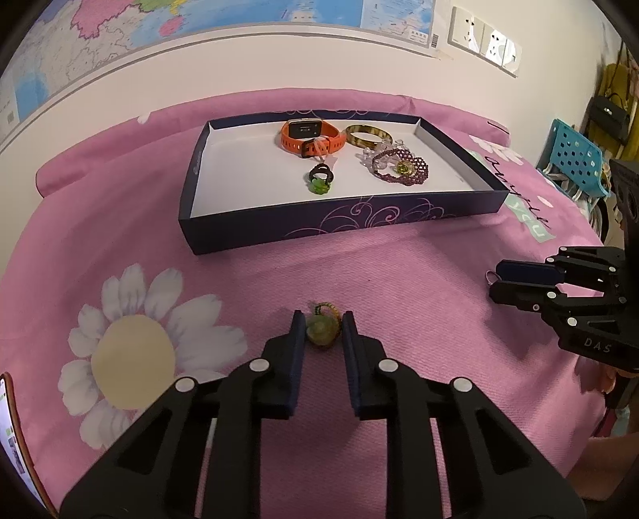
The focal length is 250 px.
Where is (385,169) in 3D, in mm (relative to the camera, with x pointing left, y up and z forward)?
(-66, 91, 237)

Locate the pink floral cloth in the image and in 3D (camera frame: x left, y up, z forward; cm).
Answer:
[399, 288], at (-4.9, -1.9, 14.9)

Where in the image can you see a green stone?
(319, 183)

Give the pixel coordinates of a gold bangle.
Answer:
[364, 134]

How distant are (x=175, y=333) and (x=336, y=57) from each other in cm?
40.2

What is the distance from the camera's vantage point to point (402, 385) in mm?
67

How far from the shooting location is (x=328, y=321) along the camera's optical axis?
0.392ft

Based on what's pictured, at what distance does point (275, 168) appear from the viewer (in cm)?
22.0

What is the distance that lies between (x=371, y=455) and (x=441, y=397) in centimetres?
5.2

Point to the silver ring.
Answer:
(491, 275)

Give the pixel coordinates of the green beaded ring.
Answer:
(321,330)

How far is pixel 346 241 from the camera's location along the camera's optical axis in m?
0.170

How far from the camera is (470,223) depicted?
199 millimetres

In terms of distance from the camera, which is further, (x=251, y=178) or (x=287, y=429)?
(x=251, y=178)

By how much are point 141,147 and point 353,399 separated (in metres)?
0.351

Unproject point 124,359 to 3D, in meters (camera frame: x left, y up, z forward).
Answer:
(0.114, -0.059, 0.098)

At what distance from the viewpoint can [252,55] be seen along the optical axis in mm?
250

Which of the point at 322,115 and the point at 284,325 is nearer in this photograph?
the point at 284,325

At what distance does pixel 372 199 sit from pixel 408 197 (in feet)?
0.096

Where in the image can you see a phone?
[10,435]

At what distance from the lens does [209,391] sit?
0.070 m

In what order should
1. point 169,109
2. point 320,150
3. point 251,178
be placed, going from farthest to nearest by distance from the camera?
point 169,109, point 320,150, point 251,178

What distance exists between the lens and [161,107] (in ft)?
0.848
